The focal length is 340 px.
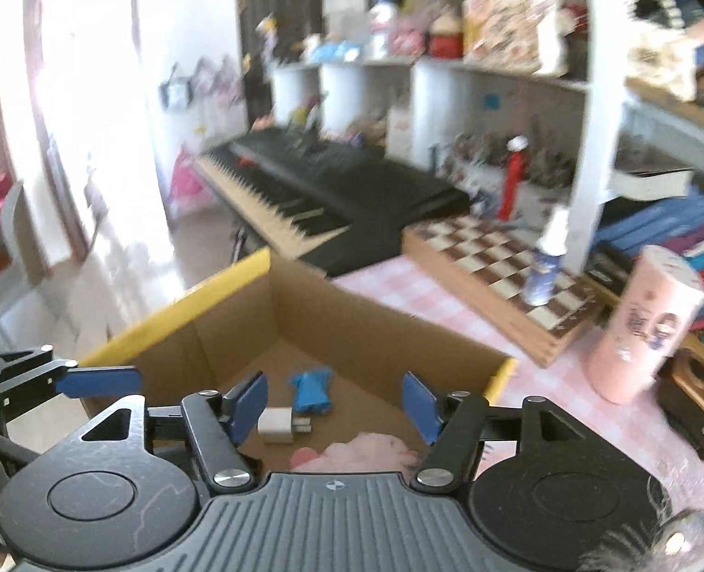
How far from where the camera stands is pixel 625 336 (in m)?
0.264

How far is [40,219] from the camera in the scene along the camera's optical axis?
1.696 meters

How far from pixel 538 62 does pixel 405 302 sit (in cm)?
36.9

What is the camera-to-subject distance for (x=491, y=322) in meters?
0.392

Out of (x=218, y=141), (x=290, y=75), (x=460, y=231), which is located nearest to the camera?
(x=460, y=231)

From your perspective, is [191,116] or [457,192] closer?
[457,192]

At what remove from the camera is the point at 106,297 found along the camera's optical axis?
165.0cm

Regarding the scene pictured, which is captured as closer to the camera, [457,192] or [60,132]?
[457,192]

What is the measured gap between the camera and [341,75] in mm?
886

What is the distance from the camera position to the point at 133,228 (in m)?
2.340

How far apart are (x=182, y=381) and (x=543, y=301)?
38.8 centimetres

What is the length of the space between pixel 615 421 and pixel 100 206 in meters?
2.909

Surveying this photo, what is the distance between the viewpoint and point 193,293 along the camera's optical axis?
10.25 inches

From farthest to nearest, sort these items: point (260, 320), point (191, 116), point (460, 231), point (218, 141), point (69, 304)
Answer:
point (218, 141) → point (191, 116) → point (69, 304) → point (460, 231) → point (260, 320)

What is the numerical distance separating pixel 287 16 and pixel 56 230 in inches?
83.69

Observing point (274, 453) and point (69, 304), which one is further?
point (69, 304)

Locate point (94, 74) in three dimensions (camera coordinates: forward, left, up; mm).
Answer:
(1531, 1731, 1482)

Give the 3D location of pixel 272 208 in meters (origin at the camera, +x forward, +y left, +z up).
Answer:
(0.648, 0.154, 0.152)

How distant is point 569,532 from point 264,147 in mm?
1063

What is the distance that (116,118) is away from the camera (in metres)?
1.803

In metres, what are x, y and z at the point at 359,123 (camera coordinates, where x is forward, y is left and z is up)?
(0.947, -0.026, 0.481)

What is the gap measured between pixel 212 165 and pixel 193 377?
84.9cm

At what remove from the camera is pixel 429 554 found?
3.8 cm
